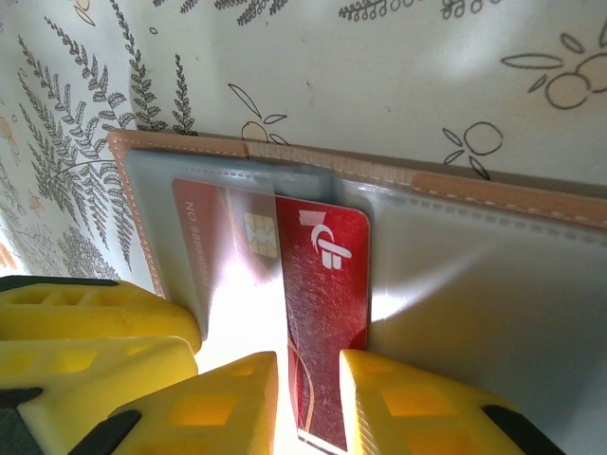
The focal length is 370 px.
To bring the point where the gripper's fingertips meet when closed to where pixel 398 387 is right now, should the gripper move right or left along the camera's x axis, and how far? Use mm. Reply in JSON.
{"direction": "right", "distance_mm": 17}

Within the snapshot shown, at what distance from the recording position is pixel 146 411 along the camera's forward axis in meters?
0.06

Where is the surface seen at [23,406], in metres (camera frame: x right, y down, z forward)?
(-0.058, 0.037, 0.075)

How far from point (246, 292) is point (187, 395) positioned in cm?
4.0

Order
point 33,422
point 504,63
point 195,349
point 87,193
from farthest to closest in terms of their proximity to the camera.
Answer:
1. point 87,193
2. point 195,349
3. point 33,422
4. point 504,63

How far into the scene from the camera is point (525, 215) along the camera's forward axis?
6.0cm

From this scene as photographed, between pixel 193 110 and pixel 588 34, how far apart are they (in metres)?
0.09

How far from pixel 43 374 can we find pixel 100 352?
1.3 cm

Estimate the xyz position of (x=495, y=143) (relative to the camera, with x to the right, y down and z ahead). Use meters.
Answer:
(0.031, -0.014, 0.060)

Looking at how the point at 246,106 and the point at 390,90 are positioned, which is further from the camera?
the point at 246,106

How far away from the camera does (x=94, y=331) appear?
0.12 m

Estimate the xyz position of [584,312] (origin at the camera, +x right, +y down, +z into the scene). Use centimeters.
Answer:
(4.6, 1.4, 6.1)

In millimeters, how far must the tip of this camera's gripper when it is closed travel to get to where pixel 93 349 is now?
57

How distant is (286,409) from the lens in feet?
0.40

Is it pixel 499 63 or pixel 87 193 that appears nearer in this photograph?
pixel 499 63

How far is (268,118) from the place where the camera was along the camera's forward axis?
86 millimetres

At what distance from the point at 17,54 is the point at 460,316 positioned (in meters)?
0.19

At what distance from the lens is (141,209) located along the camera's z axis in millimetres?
122

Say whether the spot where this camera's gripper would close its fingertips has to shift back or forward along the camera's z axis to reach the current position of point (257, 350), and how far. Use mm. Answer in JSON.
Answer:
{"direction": "forward", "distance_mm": 24}

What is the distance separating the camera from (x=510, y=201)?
62 millimetres

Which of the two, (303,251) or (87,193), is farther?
(87,193)

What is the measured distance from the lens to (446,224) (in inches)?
2.64

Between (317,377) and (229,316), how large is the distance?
0.03 meters

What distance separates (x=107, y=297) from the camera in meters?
0.13

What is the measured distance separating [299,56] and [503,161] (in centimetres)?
4.4

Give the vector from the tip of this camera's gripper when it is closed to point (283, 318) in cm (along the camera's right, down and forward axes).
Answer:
(-0.8, -1.1, 0.8)

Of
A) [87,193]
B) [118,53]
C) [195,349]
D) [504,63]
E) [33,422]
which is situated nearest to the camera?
[504,63]
